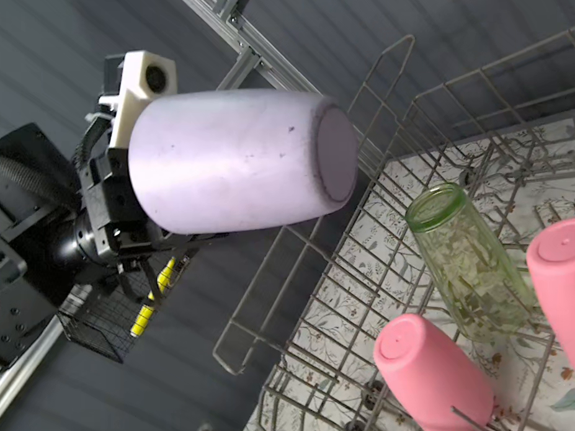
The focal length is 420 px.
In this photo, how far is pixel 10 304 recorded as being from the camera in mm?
343

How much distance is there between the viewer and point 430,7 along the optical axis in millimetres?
585

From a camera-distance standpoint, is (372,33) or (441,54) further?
(372,33)

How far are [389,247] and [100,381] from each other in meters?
0.557

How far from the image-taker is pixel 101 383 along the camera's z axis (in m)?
0.782

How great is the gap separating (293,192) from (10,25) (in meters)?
0.777

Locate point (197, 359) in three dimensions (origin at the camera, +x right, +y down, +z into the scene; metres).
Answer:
(-0.169, 0.264, 0.846)

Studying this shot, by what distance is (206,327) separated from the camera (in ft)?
2.805

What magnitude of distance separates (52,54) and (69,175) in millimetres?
535

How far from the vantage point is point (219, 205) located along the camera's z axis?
0.217 meters

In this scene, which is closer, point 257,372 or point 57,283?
point 57,283

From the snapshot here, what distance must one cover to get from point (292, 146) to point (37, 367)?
738mm

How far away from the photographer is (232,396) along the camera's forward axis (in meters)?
0.870

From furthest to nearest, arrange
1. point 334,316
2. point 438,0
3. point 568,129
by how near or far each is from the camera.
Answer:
point 334,316 → point 438,0 → point 568,129

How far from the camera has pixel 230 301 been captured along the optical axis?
877 millimetres

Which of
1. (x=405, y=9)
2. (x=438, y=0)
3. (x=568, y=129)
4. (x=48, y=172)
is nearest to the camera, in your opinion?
(x=48, y=172)

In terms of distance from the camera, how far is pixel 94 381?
0.778m

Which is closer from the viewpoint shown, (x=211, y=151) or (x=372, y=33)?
(x=211, y=151)

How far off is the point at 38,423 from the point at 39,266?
20.87 inches

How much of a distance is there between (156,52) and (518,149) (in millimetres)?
677

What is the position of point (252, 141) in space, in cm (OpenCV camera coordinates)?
(-1.5, -3.2, 19.8)

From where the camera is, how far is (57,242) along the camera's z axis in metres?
0.353

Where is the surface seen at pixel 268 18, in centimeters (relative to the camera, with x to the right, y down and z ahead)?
(-3.2, -36.4, 83.2)
